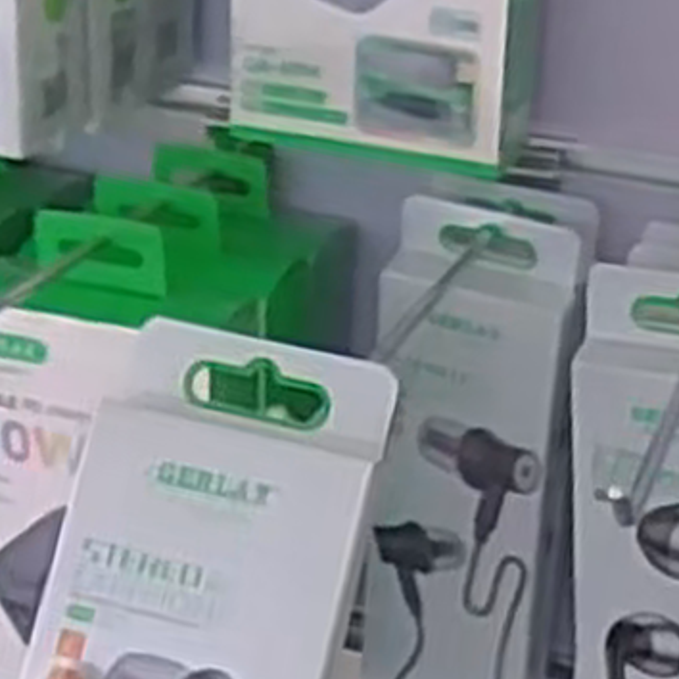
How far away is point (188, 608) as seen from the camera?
0.31 metres

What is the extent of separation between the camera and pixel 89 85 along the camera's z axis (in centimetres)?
46.8

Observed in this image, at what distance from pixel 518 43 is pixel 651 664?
7.54 inches

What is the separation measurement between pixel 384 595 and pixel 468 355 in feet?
0.38

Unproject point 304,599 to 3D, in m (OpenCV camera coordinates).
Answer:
(-0.007, 0.051, 0.310)

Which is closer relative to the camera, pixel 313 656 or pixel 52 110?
pixel 313 656

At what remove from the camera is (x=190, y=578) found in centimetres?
31.5

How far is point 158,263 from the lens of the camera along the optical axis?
1.529 ft

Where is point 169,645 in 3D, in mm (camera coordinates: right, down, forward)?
(-34, 61, 315)

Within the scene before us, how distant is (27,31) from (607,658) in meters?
0.26

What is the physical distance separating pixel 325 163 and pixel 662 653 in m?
0.20

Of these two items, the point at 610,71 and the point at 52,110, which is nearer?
the point at 52,110

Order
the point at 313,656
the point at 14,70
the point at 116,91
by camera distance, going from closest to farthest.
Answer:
the point at 313,656
the point at 14,70
the point at 116,91

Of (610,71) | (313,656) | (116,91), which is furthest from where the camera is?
(610,71)

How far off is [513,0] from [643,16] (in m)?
0.11

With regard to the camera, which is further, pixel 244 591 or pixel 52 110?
pixel 52 110

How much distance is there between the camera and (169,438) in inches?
12.60

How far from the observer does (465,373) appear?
1.608 ft

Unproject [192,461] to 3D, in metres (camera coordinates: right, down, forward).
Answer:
(-0.030, 0.025, 0.318)

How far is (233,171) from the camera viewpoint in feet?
1.74

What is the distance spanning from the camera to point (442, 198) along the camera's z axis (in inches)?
19.60

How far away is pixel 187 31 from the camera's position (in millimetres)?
521

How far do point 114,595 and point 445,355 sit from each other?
0.639 ft
